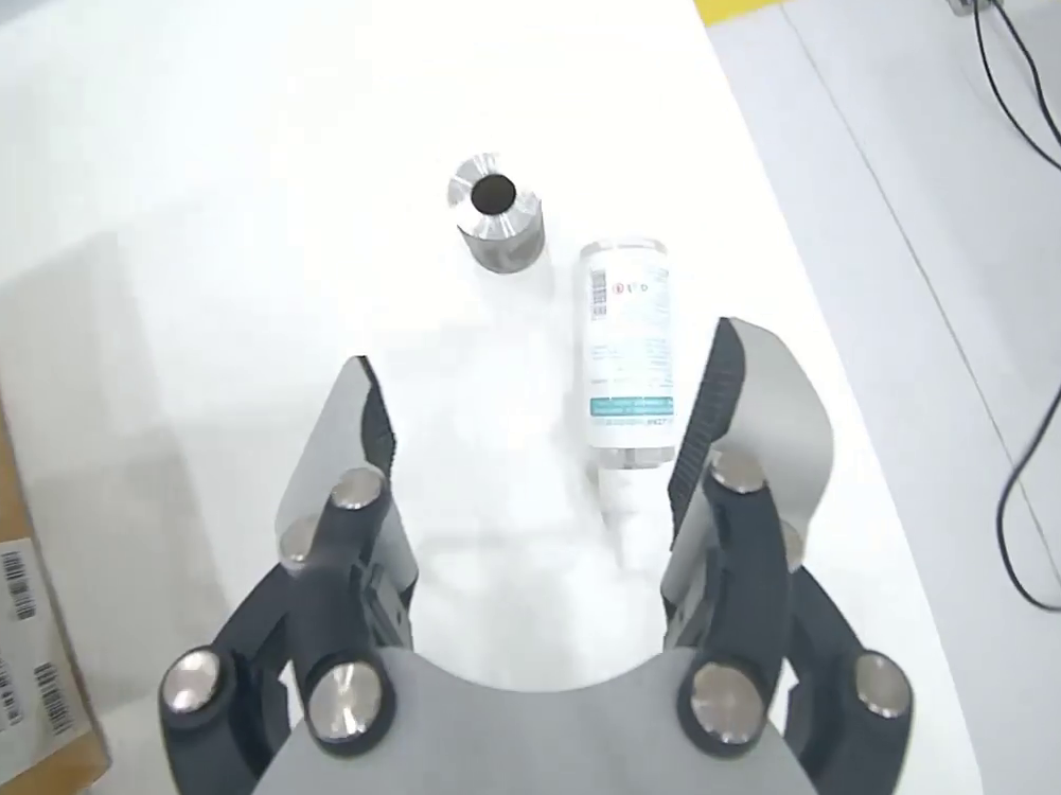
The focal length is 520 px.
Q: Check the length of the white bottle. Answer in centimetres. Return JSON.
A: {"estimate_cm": 11.0}
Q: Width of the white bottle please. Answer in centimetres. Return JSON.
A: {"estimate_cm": 3.6}
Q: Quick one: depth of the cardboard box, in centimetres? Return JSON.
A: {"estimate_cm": 20.3}
